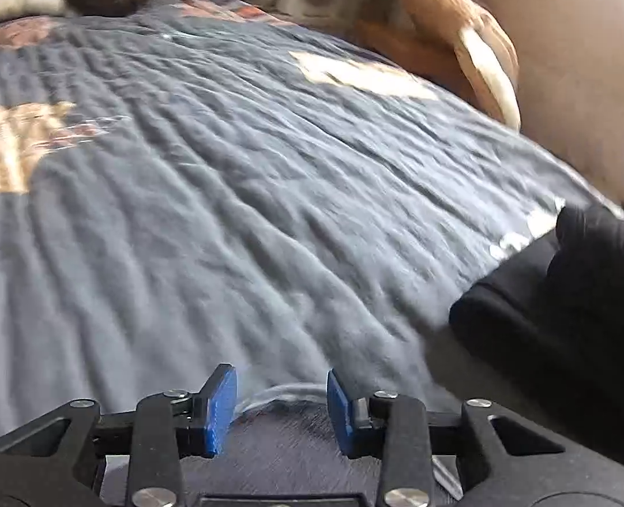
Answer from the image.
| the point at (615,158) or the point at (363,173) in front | The point at (363,173) |
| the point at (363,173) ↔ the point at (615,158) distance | 106.3 centimetres |
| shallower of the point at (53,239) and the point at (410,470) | The point at (410,470) |
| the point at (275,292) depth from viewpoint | 24.8 centimetres |
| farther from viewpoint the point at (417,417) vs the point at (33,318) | The point at (33,318) |
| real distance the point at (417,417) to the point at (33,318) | 21.3 centimetres |
